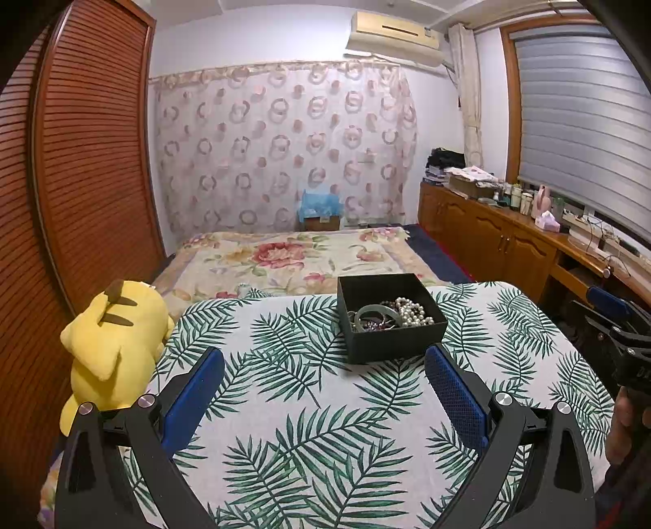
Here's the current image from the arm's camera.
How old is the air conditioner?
Can't tell from the photo.
how far away is the black box at pixel (391,346) from the camera in this shot
(in meters) Tell me briefly.
It's about 0.29 m away.
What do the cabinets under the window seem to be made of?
Wood
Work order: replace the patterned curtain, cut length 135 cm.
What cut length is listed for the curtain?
The listed cut length is 135 cm.
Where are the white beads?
The white beads are in the black box.
